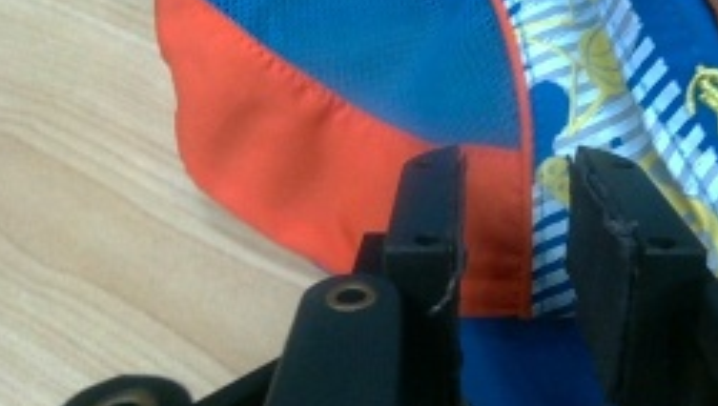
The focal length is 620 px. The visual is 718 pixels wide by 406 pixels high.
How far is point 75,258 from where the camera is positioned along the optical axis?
0.516 feet

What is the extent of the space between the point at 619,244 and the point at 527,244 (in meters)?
0.040

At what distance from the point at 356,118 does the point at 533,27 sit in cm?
4.9

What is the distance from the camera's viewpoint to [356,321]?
0.225ft

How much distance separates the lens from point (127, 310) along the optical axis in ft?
0.487

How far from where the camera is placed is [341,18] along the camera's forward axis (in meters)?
0.148

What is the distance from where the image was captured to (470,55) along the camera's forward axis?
12.4 centimetres

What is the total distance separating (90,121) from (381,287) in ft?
0.437

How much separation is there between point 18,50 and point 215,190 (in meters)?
0.092

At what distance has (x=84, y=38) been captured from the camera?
0.197 metres

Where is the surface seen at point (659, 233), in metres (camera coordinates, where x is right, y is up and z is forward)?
(0.036, -0.004, 0.071)

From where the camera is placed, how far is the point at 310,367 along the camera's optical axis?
62 mm

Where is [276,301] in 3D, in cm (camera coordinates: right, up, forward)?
(-1.8, -2.2, 14.5)

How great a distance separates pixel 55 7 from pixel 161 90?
5.4 cm

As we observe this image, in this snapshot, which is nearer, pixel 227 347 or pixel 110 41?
pixel 227 347

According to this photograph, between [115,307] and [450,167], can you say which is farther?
[115,307]

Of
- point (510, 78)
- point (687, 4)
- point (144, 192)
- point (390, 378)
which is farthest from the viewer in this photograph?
point (144, 192)

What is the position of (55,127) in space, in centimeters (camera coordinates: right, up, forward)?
(-8.0, 2.1, 18.0)

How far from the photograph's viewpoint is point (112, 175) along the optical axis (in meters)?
0.169

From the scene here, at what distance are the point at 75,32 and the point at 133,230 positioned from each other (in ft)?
0.252

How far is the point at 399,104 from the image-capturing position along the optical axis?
0.478 ft

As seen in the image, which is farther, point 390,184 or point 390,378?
point 390,184

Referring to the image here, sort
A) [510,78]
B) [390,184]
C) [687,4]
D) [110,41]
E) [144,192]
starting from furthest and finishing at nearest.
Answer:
[110,41] > [144,192] > [390,184] > [510,78] > [687,4]
